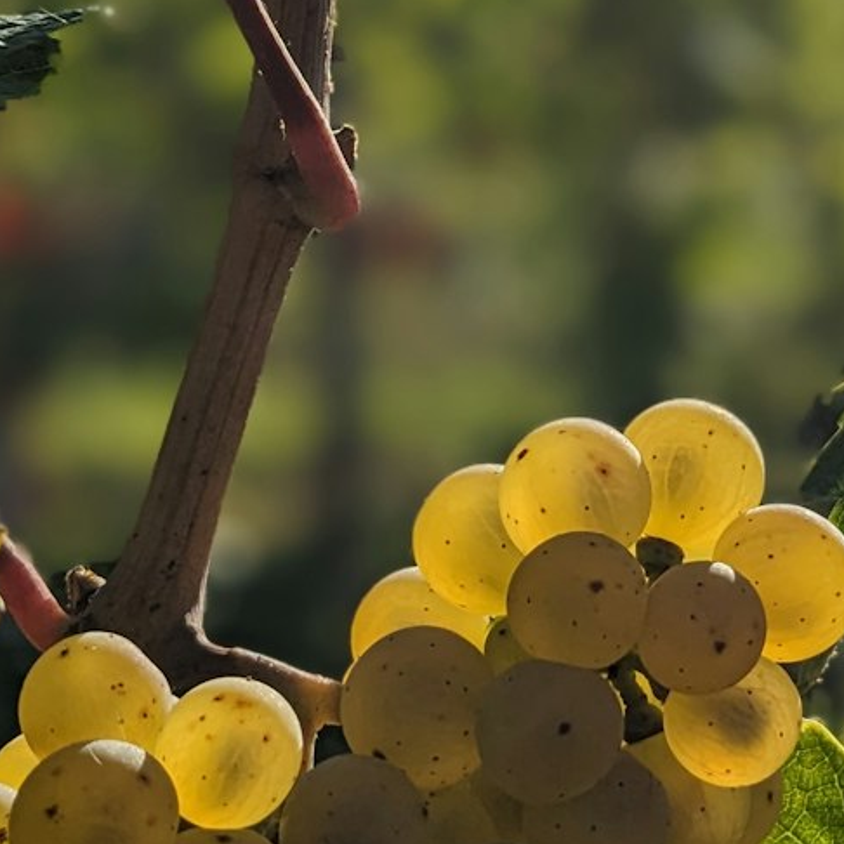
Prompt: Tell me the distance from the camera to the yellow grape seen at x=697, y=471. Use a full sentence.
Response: Looking through the camera, the yellow grape seen at x=697, y=471 is about 29.7cm away.

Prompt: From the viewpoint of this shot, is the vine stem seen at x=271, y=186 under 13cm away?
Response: no

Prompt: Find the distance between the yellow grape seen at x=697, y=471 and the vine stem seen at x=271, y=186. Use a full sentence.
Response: Measured point to point, the yellow grape seen at x=697, y=471 and the vine stem seen at x=271, y=186 are 4.6cm apart.

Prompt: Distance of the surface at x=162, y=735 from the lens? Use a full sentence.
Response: The surface at x=162, y=735 is at a depth of 27.3cm.

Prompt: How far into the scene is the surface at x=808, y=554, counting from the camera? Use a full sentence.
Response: The depth at the surface at x=808, y=554 is 29.0cm.

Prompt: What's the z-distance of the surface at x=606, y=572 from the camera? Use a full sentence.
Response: The z-distance from the camera to the surface at x=606, y=572 is 28.1cm.

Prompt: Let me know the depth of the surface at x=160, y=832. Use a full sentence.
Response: The distance from the camera to the surface at x=160, y=832 is 27.1cm.

